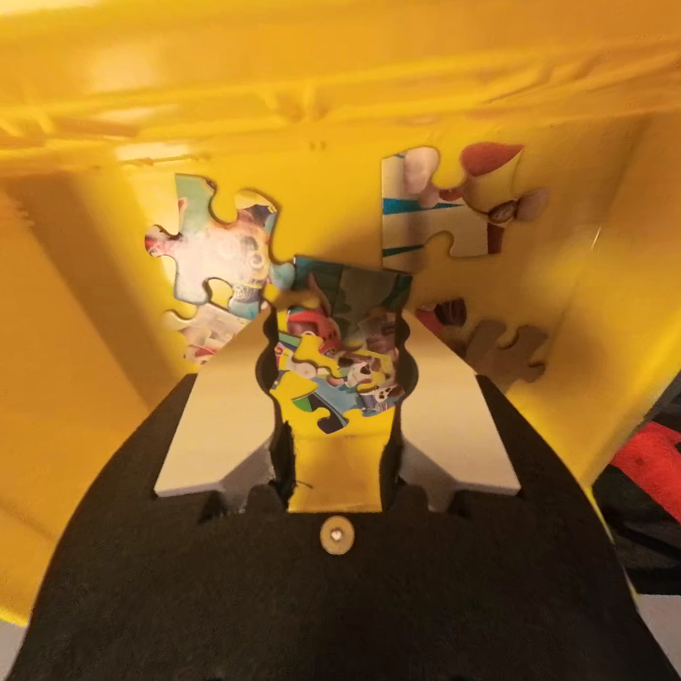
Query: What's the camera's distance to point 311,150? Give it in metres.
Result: 0.114 metres.
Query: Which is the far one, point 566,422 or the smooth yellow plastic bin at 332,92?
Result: Point 566,422.
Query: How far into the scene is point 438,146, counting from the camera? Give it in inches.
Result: 4.5 inches.
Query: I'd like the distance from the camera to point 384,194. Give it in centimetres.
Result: 12.3 centimetres.
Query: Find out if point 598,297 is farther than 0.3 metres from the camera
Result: No.
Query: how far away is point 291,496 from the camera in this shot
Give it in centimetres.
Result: 18.5 centimetres.
